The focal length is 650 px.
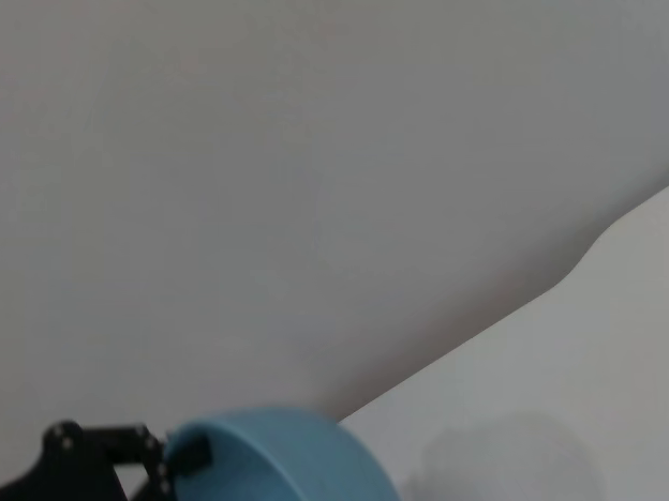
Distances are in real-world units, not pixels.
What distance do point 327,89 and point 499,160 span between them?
0.126 m

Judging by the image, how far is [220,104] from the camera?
0.437 metres

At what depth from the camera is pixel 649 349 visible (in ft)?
1.204

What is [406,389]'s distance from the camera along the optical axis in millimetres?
562

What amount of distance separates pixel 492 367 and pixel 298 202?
188mm

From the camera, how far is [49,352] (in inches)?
25.58

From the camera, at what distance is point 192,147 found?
18.22 inches

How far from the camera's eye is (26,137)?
0.473 meters

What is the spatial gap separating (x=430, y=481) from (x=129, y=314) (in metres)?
0.306

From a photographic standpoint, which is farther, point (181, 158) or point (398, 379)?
point (398, 379)

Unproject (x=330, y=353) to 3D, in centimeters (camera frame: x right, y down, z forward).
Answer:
(-0.3, 9.7, 60.4)

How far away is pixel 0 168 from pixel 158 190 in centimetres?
11.9

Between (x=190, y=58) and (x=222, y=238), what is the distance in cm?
15.2

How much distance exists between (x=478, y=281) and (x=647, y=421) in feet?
0.641

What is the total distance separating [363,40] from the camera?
39.7 centimetres

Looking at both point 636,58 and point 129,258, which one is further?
point 129,258

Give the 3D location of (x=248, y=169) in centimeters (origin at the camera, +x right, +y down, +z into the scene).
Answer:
(-6.2, -5.9, 47.0)

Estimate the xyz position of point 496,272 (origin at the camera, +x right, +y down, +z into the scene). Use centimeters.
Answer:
(12.8, 1.7, 51.0)

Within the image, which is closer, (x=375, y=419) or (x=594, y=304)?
(x=594, y=304)

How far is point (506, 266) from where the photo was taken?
50.4cm

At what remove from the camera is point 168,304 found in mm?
581
